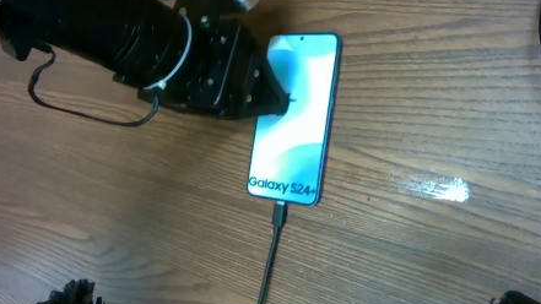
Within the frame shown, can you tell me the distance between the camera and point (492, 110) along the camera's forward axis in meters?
0.298

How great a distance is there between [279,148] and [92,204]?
10.41 inches

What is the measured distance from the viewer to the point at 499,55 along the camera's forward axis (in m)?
0.300

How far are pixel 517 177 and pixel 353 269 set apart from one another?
0.494 feet

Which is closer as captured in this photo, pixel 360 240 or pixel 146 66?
pixel 146 66

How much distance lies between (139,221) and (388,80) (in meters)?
0.311

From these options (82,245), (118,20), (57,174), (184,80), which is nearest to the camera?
(118,20)

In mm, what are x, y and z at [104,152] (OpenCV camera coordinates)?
(-199, 1, 499)

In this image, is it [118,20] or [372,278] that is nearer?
[118,20]

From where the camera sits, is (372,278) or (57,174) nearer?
(372,278)

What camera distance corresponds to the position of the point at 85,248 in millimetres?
499

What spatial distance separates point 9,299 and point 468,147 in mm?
605

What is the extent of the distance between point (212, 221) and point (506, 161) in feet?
0.907

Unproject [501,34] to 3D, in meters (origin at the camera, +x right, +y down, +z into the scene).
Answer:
(0.182, -0.093, 0.301)

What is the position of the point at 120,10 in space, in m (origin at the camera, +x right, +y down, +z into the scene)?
(-0.085, -0.081, 0.238)

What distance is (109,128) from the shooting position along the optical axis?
0.499 m

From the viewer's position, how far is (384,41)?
1.136 ft

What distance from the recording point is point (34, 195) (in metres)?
0.555

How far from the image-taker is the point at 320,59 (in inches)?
14.34

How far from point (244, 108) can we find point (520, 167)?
215 millimetres

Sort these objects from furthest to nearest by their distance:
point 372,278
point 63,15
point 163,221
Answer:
point 163,221 → point 372,278 → point 63,15

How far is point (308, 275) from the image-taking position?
35.7 centimetres

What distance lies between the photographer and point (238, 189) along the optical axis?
1.321 feet
